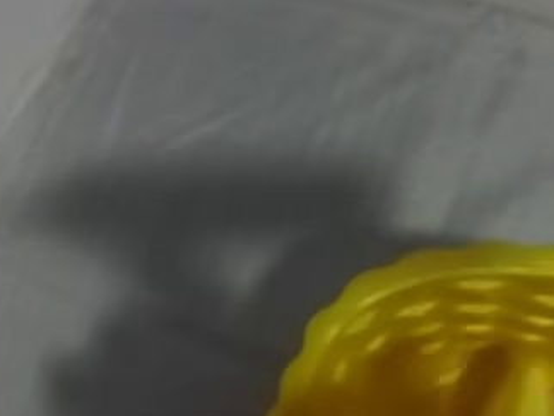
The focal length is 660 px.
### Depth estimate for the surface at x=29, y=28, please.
15 in.

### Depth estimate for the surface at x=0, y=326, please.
13 in.

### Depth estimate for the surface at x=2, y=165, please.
14 in.

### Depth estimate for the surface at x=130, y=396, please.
12 in.

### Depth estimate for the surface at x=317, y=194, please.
13 in.

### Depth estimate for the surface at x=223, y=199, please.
13 in.

